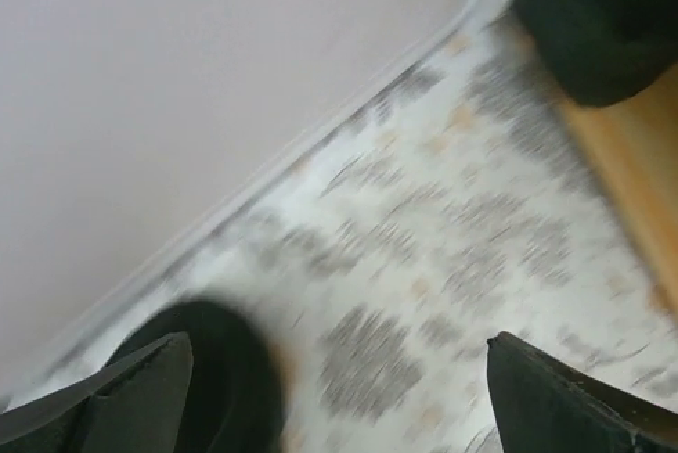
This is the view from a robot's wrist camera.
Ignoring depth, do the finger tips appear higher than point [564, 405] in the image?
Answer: Yes.
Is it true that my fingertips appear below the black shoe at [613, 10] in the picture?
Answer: Yes.
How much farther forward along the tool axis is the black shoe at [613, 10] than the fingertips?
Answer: ~20.5 cm.
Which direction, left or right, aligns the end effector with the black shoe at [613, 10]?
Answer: Right.
